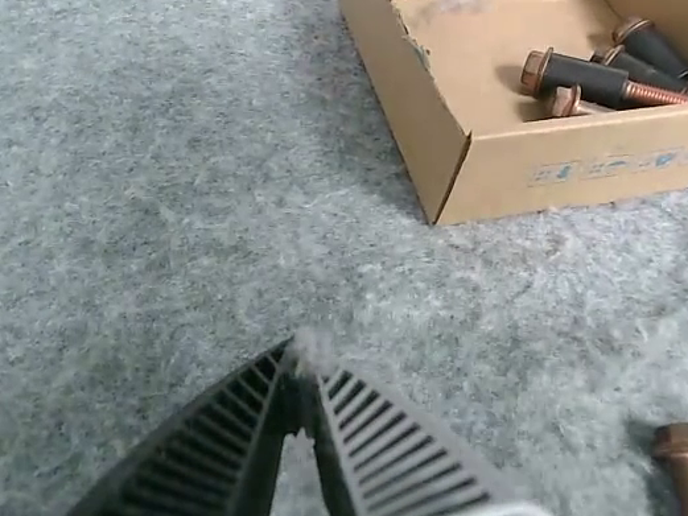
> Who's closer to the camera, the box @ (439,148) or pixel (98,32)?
The box @ (439,148).
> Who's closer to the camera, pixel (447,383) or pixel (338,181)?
Pixel (447,383).
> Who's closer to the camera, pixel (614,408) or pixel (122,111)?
Pixel (614,408).
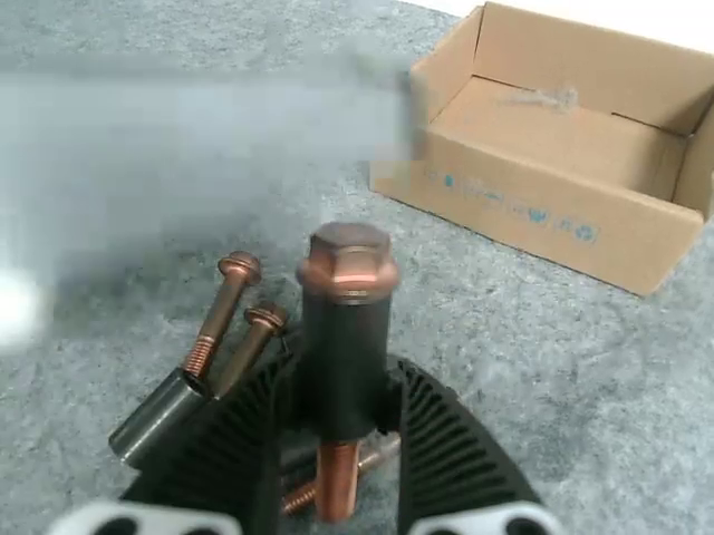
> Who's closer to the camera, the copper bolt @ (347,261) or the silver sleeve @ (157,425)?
The copper bolt.
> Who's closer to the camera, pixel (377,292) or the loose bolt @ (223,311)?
Pixel (377,292).
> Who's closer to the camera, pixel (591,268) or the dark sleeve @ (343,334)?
The dark sleeve @ (343,334).
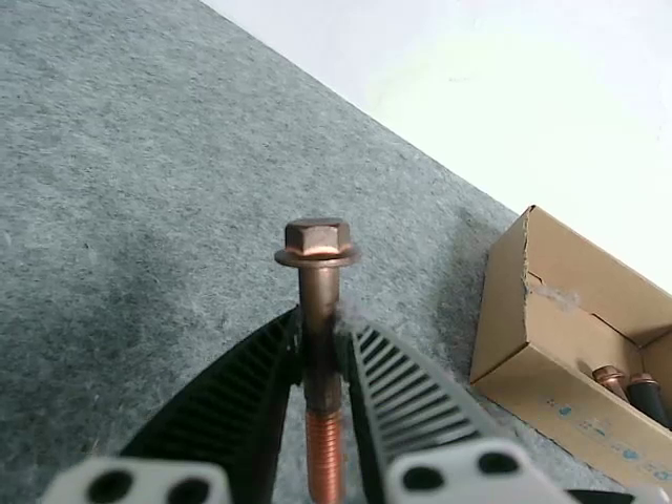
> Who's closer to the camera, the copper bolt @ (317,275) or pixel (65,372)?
The copper bolt @ (317,275).
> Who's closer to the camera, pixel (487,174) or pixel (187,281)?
Pixel (187,281).
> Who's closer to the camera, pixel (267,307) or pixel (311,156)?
Pixel (267,307).
